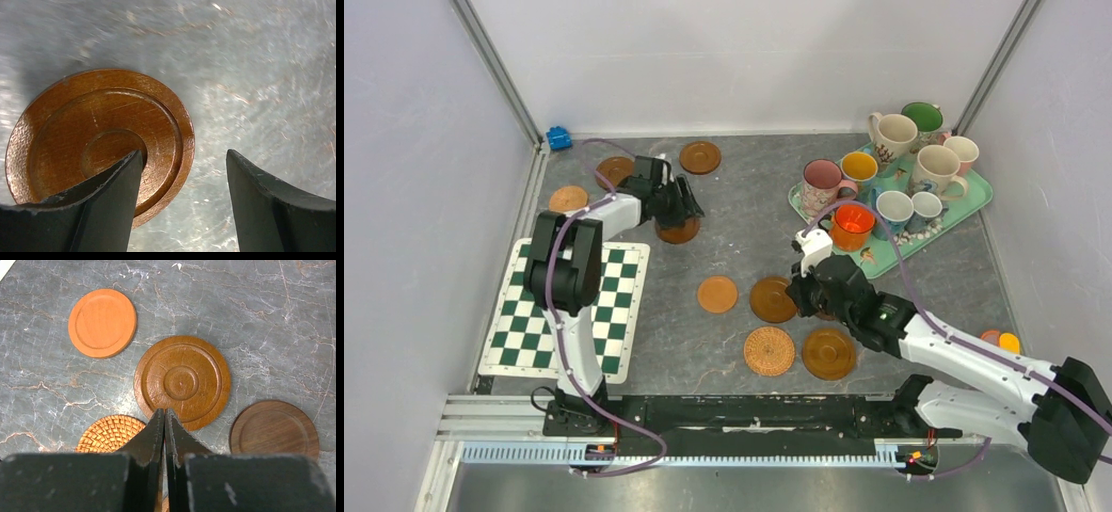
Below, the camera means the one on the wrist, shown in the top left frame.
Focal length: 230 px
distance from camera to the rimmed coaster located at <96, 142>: 13.1 centimeters.
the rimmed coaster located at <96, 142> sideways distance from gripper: 5.0 centimeters to the left.
